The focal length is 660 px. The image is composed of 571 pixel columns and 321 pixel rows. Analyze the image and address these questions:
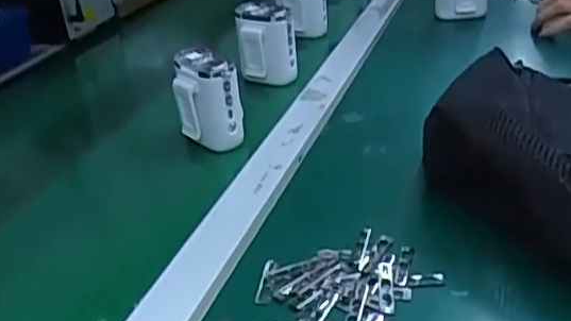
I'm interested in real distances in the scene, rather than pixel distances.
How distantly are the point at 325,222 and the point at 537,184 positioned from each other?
0.20 metres

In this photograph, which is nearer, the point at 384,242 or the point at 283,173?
the point at 384,242

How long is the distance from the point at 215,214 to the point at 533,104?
0.25 metres

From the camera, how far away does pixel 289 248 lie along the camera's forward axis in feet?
1.74

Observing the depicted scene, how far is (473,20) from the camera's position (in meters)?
0.91

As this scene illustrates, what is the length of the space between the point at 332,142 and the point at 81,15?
1.637ft

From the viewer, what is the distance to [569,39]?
0.78m

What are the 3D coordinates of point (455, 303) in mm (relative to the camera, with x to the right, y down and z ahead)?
(106, 89, 415)

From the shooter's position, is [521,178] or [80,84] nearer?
[521,178]

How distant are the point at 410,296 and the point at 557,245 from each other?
0.306 feet

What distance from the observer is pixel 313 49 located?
2.889 feet

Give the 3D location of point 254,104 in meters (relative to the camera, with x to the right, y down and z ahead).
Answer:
(-0.035, -0.063, 0.751)

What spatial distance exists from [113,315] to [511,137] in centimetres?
52.0

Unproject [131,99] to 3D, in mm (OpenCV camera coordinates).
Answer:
(-247, -98, 1061)

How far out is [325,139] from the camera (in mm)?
623

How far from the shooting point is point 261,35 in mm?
724

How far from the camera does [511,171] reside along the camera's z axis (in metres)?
0.42

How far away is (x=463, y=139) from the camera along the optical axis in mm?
470

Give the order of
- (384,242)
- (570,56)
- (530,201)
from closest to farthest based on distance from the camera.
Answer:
(530,201), (384,242), (570,56)

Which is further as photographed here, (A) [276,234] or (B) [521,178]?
(A) [276,234]

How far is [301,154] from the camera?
60.2cm

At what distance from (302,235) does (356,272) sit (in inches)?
4.17

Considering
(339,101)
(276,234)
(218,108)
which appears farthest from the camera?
(339,101)
